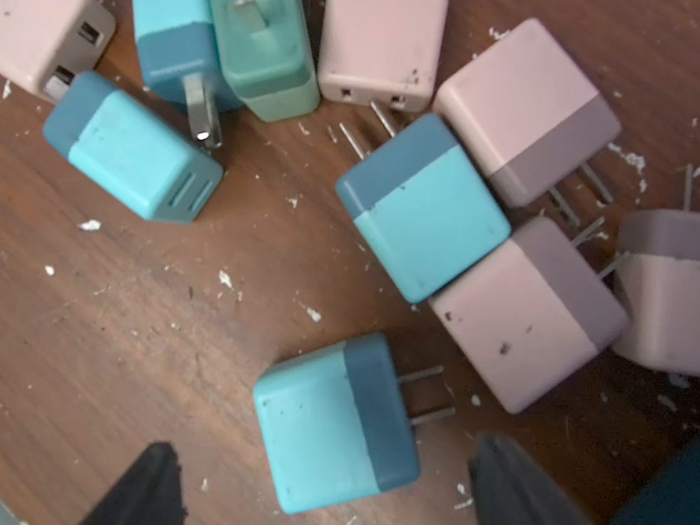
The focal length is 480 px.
Operator: Which direction, right or left, do you sweep the stored teal-blue plug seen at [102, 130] to get it farther from the gripper, as the camera sees it?
1. left
2. right
Robot: 1. left
Operator: Swinging the camera to the right, is the stored teal-blue plug lost from view later or earlier than the middle of the current shot?
1. earlier
2. later
Robot: 1. earlier
